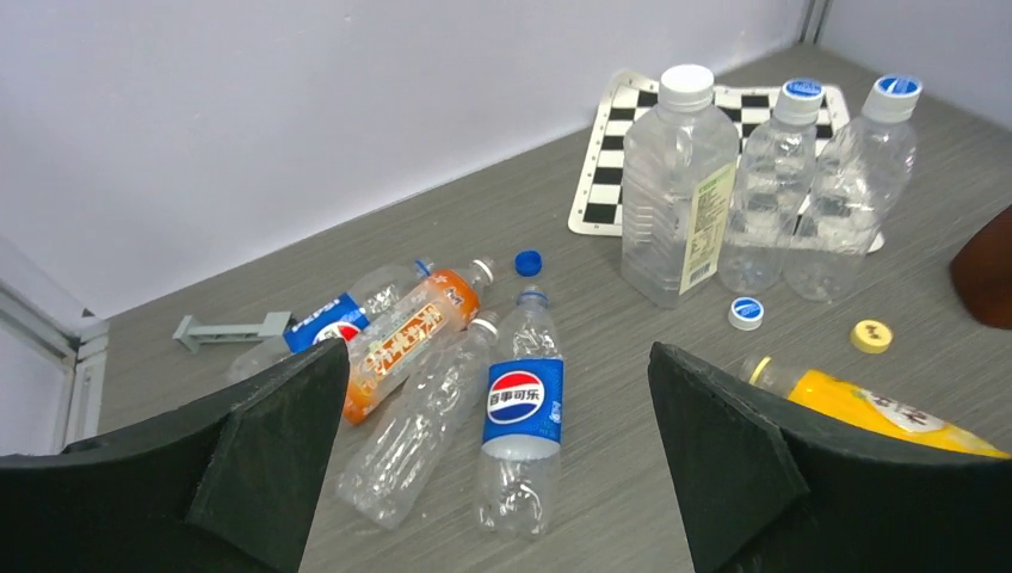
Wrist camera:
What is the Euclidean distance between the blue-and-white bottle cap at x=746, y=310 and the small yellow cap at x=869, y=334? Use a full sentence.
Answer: The direct distance between the blue-and-white bottle cap at x=746, y=310 and the small yellow cap at x=869, y=334 works out to 10.5 cm.
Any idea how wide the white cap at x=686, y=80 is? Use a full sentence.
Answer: The white cap at x=686, y=80 has a width of 3.7 cm.
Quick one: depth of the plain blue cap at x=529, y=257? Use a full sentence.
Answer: The plain blue cap at x=529, y=257 is at a depth of 58.7 cm.
